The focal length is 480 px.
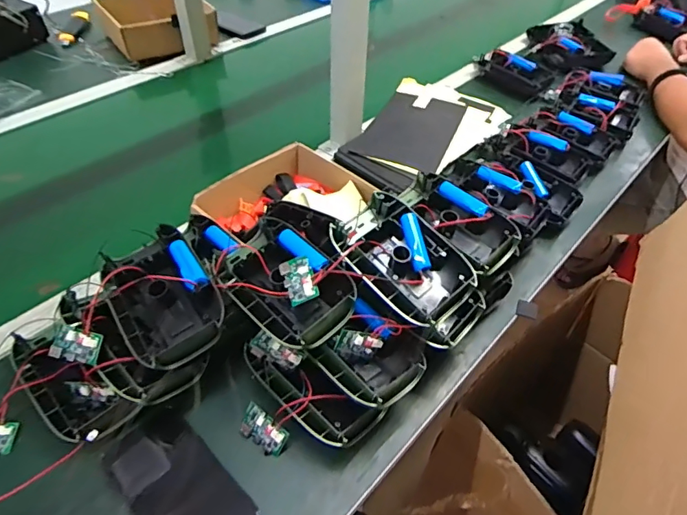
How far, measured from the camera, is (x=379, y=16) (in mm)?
1528

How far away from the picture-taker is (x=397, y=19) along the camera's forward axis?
156.9 centimetres

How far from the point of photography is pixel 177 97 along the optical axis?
110.2 cm

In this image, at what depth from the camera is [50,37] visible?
112.5cm

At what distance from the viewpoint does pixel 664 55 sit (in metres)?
1.02

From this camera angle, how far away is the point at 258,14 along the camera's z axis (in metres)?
1.40

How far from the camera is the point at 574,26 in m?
1.14

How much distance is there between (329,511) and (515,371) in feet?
2.65

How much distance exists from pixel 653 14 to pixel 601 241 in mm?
628

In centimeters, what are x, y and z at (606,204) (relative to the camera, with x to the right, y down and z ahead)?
(42.8, -8.7, 76.4)

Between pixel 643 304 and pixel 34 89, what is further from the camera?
pixel 34 89

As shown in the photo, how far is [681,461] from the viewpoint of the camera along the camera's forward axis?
407 millimetres

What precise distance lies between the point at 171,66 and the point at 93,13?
321mm

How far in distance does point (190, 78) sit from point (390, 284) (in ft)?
2.70

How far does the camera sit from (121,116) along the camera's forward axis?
3.370 ft

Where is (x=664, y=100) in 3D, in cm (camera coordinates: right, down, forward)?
(66.3, -32.5, 96.4)

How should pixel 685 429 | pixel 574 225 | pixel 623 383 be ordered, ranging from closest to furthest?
pixel 685 429 → pixel 623 383 → pixel 574 225

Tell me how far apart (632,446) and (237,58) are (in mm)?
1063

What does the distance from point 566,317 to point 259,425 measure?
830 mm

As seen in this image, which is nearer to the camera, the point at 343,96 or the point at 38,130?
the point at 343,96

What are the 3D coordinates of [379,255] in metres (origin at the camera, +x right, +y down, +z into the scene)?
(0.043, -0.002, 0.557)

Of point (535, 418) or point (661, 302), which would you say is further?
point (535, 418)

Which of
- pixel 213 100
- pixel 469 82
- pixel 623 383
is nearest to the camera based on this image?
pixel 623 383
